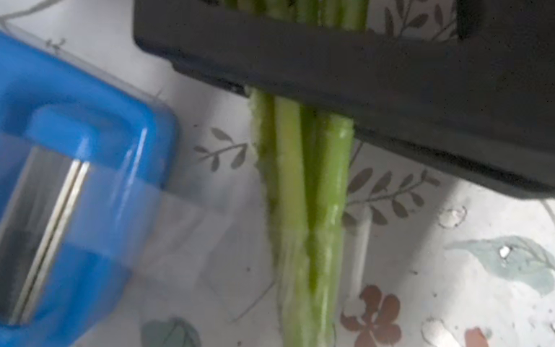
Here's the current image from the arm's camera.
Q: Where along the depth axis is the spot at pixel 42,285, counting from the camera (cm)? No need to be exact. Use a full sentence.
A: The spot at pixel 42,285 is at a depth of 9 centimeters.
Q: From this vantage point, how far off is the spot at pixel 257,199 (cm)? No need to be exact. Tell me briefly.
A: The spot at pixel 257,199 sits 12 centimeters from the camera.
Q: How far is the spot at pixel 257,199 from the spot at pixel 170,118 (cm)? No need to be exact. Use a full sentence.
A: The 3D distance between the spot at pixel 257,199 and the spot at pixel 170,118 comes to 3 centimeters.
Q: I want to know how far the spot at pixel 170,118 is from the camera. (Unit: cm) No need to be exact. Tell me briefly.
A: The spot at pixel 170,118 sits 11 centimeters from the camera.
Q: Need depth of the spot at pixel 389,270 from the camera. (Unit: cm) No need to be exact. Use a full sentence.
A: From the viewpoint of this photo, the spot at pixel 389,270 is 12 centimeters away.
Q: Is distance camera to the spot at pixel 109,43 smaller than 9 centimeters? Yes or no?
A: no
